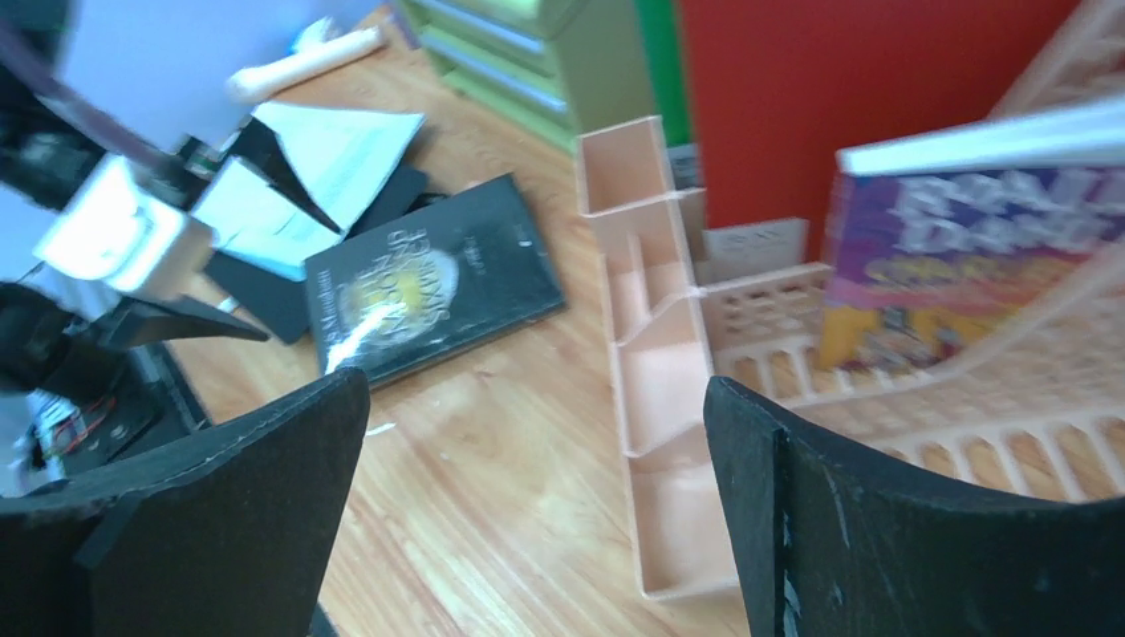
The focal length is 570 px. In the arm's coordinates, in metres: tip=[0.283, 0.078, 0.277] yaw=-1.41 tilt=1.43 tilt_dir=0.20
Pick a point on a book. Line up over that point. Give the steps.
Book: pixel (427, 285)
Spot straight below the gripper: (647, 542)
Offset right in the picture ~ -0.173 m
Offset up in the picture ~ 0.219 m
Picture right, in the arm's axes = (cos(yaw), sin(yaw)) = (cos(-1.41), sin(-1.41)) = (0.160, -0.987)
Picture up, in the arm's axes = (-sin(yaw), cos(yaw)) = (0.987, 0.160)
Move = offset right * picture right + offset up * picture up = -0.173 * (0.160, -0.987) + 0.219 * (0.987, 0.160) = (0.188, 0.206) m
New position = tip + move = (0.283, 0.078) + (0.188, 0.206) = (0.471, 0.284) m
Length of the move = sqrt(0.188**2 + 0.206**2) = 0.279 m
Already lined up (within 0.02 m)? 0.279 >= 0.02, so no
